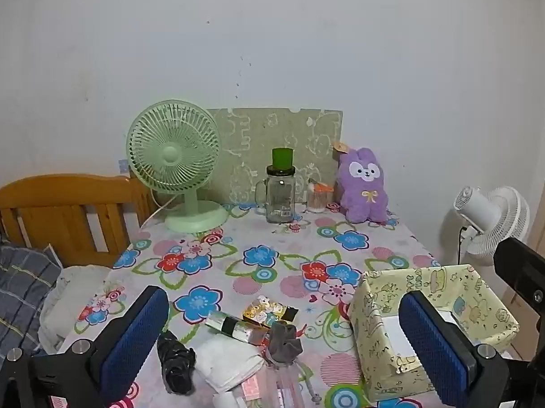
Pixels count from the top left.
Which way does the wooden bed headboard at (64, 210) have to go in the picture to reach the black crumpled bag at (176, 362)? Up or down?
down
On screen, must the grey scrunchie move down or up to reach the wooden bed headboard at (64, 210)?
up
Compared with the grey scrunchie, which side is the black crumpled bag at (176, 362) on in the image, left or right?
left
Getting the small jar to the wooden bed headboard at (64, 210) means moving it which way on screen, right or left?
left
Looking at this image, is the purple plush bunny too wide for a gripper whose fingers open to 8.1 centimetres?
Yes
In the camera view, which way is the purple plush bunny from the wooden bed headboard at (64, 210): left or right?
right
